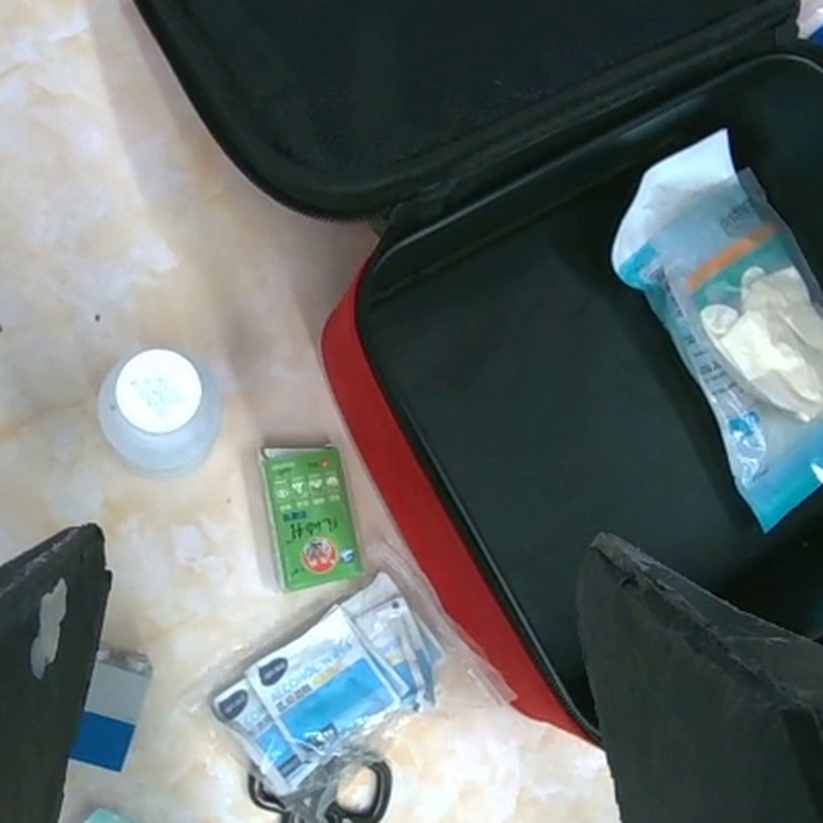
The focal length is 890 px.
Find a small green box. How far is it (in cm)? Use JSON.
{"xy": [315, 546], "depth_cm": 38.4}
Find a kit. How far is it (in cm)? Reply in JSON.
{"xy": [449, 93], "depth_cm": 34.4}
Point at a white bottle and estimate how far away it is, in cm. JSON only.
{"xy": [157, 391], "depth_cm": 29.9}
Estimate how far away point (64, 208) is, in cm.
39.9
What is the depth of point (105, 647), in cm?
37.7
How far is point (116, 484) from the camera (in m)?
0.390
